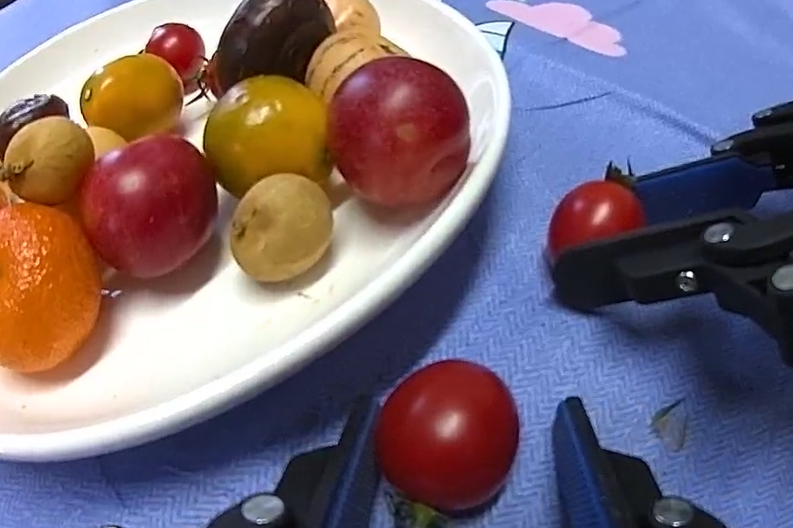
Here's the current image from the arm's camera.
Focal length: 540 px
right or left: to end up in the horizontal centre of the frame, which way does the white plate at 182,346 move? Right
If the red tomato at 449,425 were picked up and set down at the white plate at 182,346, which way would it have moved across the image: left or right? Left
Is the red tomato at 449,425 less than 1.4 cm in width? No
